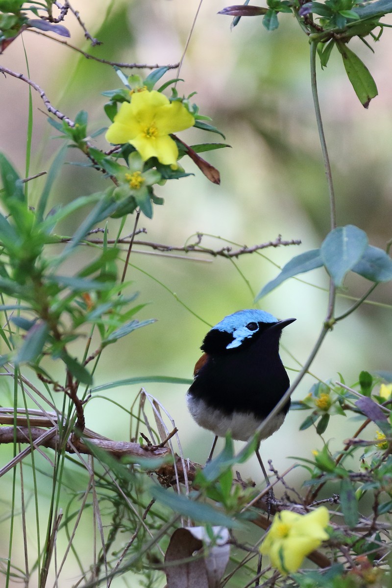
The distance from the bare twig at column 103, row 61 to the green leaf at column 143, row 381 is 97 mm.
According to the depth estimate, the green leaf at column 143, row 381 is 251 mm from the camera.
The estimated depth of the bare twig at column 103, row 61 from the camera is 270 mm.
